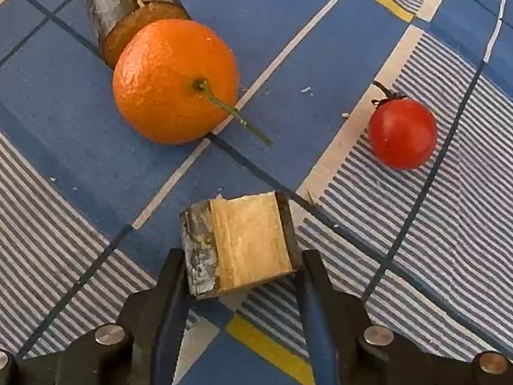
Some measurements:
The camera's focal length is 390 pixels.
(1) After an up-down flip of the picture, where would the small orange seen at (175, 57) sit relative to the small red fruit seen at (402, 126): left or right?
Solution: left
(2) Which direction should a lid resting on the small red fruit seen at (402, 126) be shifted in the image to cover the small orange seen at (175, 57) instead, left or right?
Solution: left
